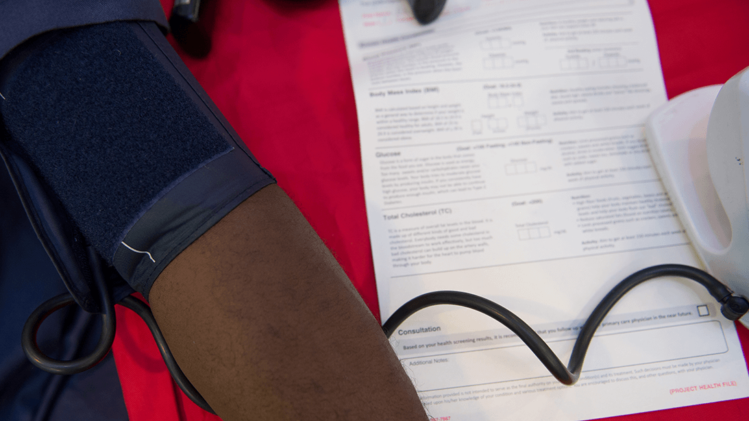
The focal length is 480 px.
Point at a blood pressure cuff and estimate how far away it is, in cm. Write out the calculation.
Pixel: (115, 152)
Edges: (32, 40), (182, 247)
Size in the image = √((182 − 32)² + (247 − 40)²) = 256 px
Actual size ≈ 13.0 cm
Distance from the camera = focal length × actual size ÷ size in the image = 480 × 13.0 ÷ 256 = 24.4 cm
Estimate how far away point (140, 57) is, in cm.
24.9
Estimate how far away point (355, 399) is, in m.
0.23
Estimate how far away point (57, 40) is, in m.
0.25
